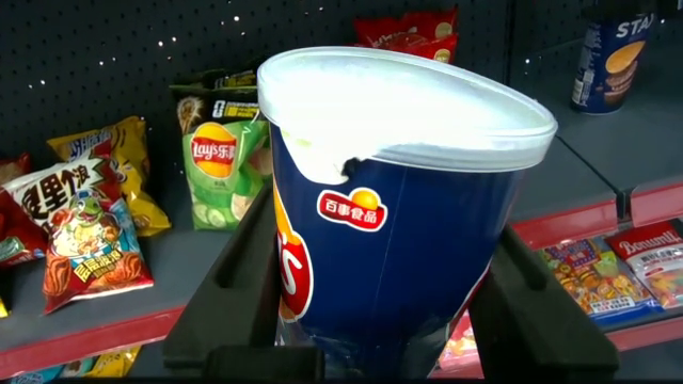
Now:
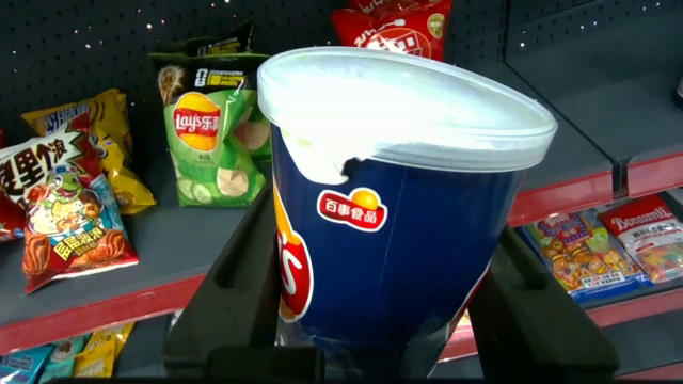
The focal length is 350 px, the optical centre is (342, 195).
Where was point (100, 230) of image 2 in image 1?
[118, 253]
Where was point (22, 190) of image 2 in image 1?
[47, 214]
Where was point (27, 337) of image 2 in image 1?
[41, 358]
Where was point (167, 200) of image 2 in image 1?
[181, 223]
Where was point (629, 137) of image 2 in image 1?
[631, 167]
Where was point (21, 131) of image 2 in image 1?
[47, 157]
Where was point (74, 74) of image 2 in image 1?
[97, 102]
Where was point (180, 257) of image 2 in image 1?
[194, 280]
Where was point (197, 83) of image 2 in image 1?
[215, 114]
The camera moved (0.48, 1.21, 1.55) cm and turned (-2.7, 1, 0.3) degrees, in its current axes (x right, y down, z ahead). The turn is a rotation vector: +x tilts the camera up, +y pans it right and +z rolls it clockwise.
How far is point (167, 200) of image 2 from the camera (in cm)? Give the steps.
In image 1: (181, 223)
Lens distortion: small
Without the rotation = (181, 223) rotated by (2.7, -1, -0.3) degrees = (174, 207)
Parallax in x = 174 - 167 = 7 px, too small to triangulate
Depth ≈ 54.8 cm
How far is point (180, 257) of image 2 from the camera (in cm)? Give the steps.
In image 1: (194, 280)
Lens distortion: small
Without the rotation = (194, 280) rotated by (2.7, -1, -0.3) degrees = (189, 264)
Parallax in x = 189 - 180 = 9 px, too small to triangulate
Depth ≈ 45.7 cm
